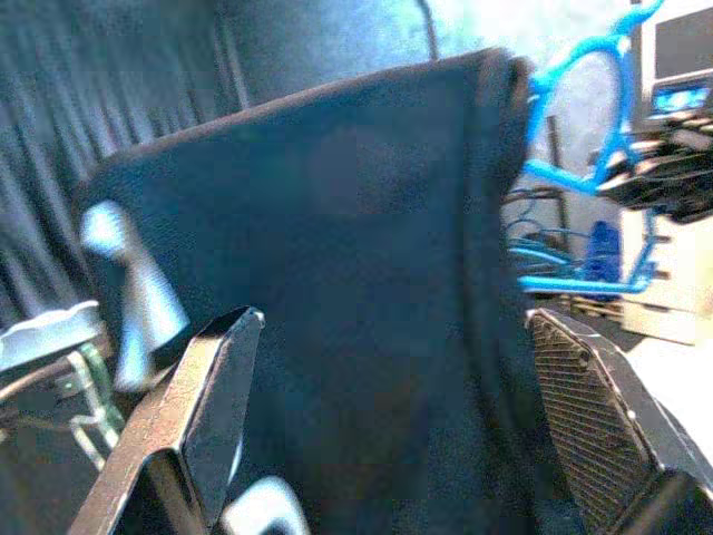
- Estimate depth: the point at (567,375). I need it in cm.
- 9 cm
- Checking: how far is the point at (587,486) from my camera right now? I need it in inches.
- 3 in
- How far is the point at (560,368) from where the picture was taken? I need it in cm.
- 9 cm
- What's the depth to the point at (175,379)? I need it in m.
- 0.08 m
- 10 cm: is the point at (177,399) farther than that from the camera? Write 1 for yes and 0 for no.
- 0
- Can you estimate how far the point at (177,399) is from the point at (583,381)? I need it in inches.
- 3 in
